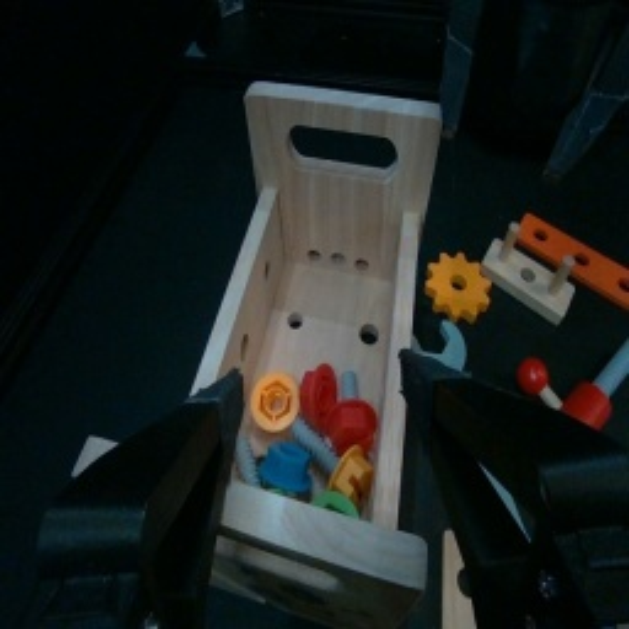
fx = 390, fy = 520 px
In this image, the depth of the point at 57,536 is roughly 6.9 centimeters.
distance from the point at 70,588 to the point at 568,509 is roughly 9.2 centimeters
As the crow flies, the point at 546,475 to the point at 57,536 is 9.1 centimeters.
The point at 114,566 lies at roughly 6.9 centimeters from the camera.
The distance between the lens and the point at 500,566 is 10.0 centimeters.
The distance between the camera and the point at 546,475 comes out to 7.2 centimeters.
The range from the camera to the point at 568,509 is 7.1 centimeters.
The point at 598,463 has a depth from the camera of 7.3 centimeters.
